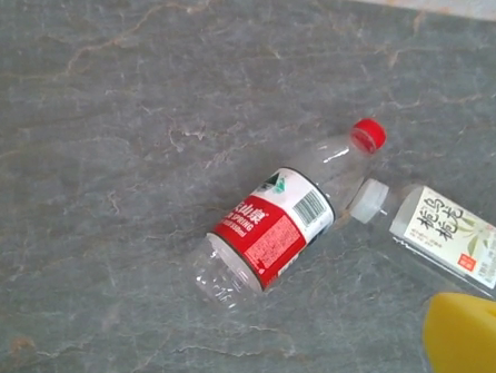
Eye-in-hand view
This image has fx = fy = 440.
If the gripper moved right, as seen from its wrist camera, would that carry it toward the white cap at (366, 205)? Yes.
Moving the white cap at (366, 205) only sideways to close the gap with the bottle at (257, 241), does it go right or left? Left.
